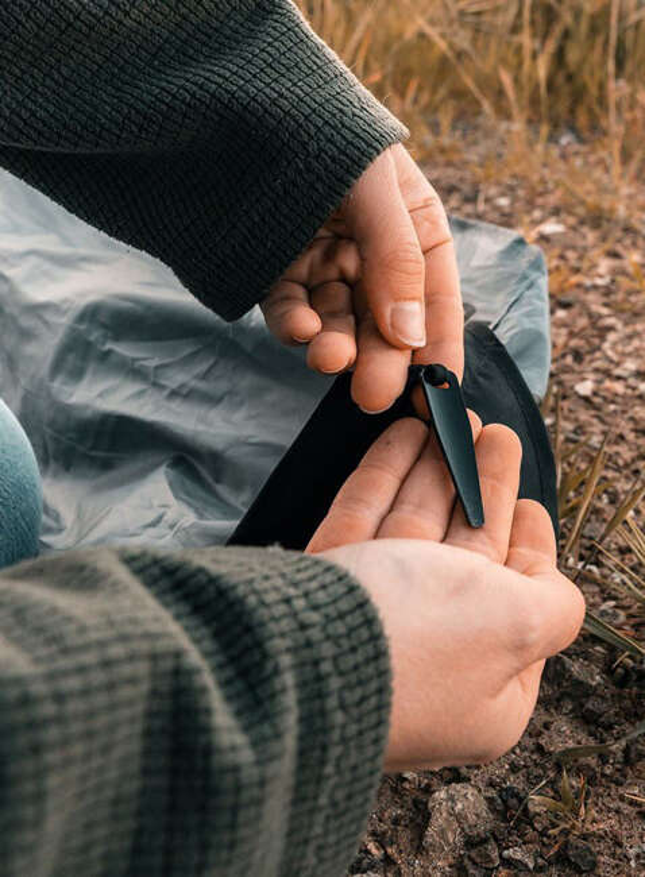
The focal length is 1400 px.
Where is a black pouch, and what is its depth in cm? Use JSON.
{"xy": [358, 431], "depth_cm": 77.5}
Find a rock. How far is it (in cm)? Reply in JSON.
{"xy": [456, 822], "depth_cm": 71.7}
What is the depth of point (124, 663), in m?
0.506
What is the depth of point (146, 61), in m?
0.752
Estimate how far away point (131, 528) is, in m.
0.861
